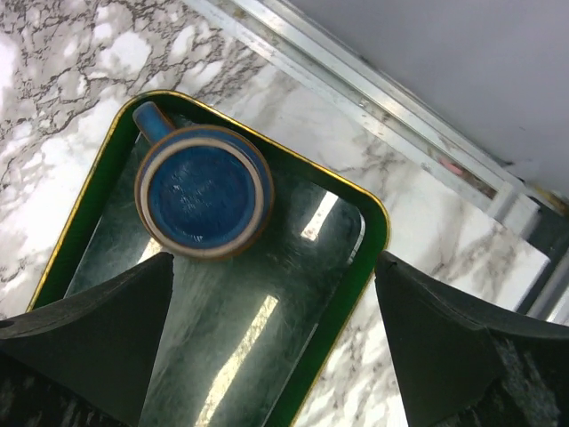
Tell me how far the end effector's fingertips are from the dark green tray located at 303,277. (in meters) Format: JSON
Answer: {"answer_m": 0.101}
By how much, and which way, is the dark blue mug located at 204,189 off to the side of the gripper in meters? Format: JSON Count right as positive.
Answer: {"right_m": -0.029}
How deep is the dark blue mug located at 204,189 relative to the fingertips, in the gripper's pointing direction in meters? Format: JSON
Answer: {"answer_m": 0.024}
